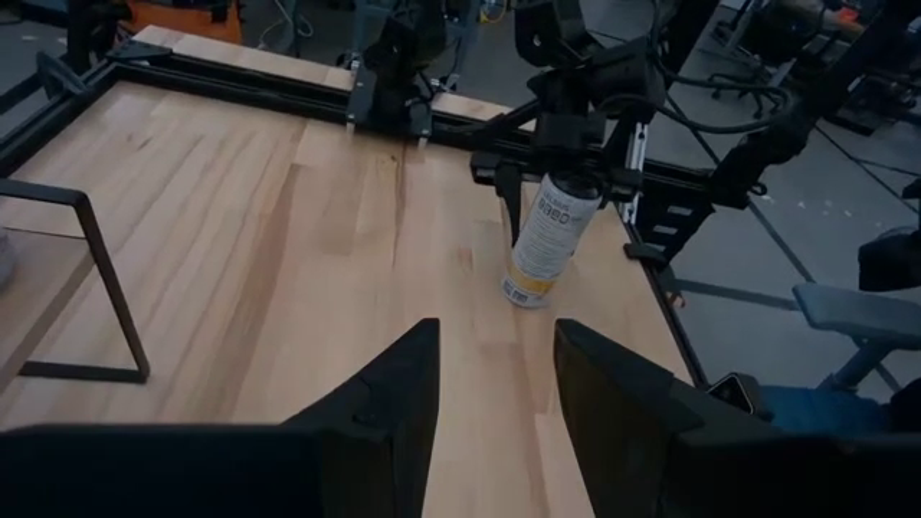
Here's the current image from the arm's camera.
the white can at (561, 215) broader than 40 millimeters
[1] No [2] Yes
[2]
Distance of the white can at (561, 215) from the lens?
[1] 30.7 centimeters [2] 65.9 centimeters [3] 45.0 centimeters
[3]
